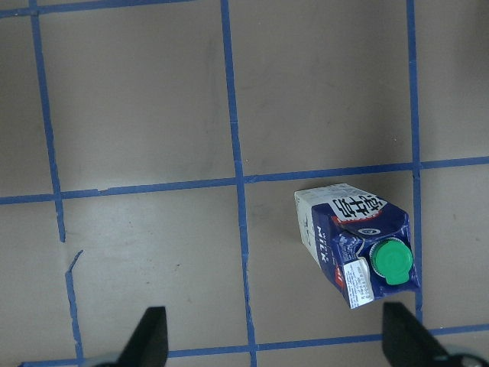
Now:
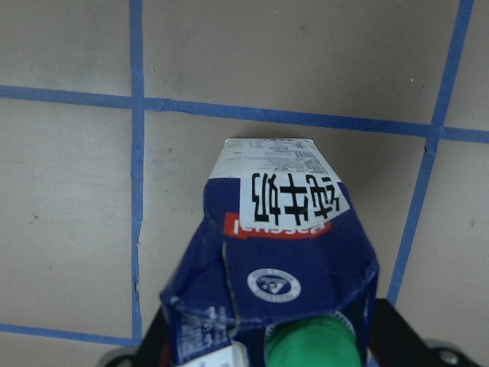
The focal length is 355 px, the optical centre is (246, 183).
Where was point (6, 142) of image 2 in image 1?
[159, 218]
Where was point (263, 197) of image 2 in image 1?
[344, 208]
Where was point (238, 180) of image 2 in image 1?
[327, 203]
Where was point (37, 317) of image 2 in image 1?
[179, 341]
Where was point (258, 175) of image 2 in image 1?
[335, 200]
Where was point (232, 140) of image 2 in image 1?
[300, 191]
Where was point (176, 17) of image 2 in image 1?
[257, 129]
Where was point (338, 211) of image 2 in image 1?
[382, 205]
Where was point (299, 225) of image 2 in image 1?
[366, 215]
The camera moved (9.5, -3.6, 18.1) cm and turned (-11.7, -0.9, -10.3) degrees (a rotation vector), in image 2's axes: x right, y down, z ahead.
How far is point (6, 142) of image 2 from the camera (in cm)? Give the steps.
Same point in image 1: (159, 218)
Lens distortion: small
With the camera's turn undone = (159, 218) rotated by (11.7, 0.9, 10.3) degrees = (166, 130)
Parallax in x = 166 − 6 = 160 px
Pixels from centre = 166 − 246 = -80 px
Depth = (focal length × move right − pixels from centre × move ahead) ÷ parallax = (355 × 9.5 − (-80) × 18.1) ÷ 160 = (3372.5 − (-1448)) ÷ 160 = 4820.5 ÷ 160 = 30.1 cm
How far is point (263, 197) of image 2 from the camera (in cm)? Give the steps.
Same point in image 1: (344, 208)
Lens distortion: small
With the camera's turn undone = (344, 208) rotated by (11.7, 0.9, 10.3) degrees = (351, 153)
Parallax in x = 351 − 263 = 88 px
Pixels from centre = 351 − 246 = 105 px
Depth = (focal length × move right − pixels from centre × move ahead) ÷ parallax = (355 × 9.5 − 105 × 18.1) ÷ 88 = (3372.5 − 1900.5) ÷ 88 = 1472 ÷ 88 = 16.7 cm
